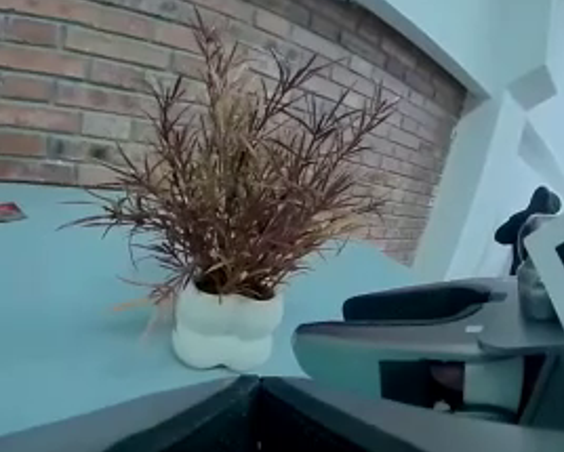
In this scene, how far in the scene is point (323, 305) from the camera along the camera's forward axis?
1.411 feet

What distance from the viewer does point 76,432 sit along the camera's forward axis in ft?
0.185

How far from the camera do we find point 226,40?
27.21 inches

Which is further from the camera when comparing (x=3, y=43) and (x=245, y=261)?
(x=3, y=43)

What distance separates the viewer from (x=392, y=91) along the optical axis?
107.3 centimetres

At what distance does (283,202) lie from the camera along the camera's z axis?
0.626 ft

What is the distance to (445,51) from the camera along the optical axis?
96.3cm

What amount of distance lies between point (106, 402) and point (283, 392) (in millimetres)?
180

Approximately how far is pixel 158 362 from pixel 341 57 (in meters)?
0.948

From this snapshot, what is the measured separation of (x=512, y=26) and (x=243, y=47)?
133.1 cm

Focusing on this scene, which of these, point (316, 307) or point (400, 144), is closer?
point (316, 307)

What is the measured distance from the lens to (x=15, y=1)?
1.351ft

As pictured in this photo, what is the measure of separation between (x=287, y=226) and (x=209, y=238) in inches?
2.05

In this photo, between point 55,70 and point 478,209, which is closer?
point 55,70

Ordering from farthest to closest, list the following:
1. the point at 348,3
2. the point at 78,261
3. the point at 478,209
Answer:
the point at 478,209
the point at 348,3
the point at 78,261

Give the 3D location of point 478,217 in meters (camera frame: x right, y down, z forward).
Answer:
(0.959, -0.041, 1.439)

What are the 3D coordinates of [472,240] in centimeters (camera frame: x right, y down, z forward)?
(95.4, 7.2, 148.6)

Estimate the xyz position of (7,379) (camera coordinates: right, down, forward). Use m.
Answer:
(-0.203, 0.117, 0.174)

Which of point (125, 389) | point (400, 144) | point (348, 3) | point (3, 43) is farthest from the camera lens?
point (400, 144)

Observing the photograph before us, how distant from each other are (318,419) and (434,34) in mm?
1174

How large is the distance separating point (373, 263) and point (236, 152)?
0.529 meters

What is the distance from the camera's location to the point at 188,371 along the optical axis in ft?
0.831

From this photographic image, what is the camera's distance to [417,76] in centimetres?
112.5
